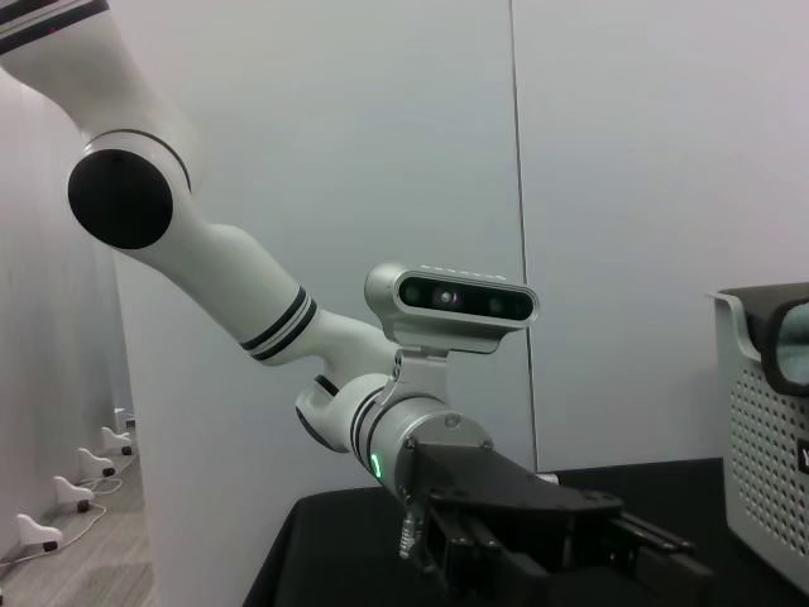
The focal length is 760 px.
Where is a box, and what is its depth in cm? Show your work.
Position in the image: (764, 417)
Edge pixels: (759, 287), (759, 555)
Span in pixels = 555 - 287 = 268 px
Real span ≈ 20.5 cm
Depth = focal length · real span / span in pixels = 760 · 20.5 / 268 = 58.1 cm
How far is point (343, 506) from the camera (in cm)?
73.9
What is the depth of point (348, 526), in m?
0.691
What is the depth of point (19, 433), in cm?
207.7
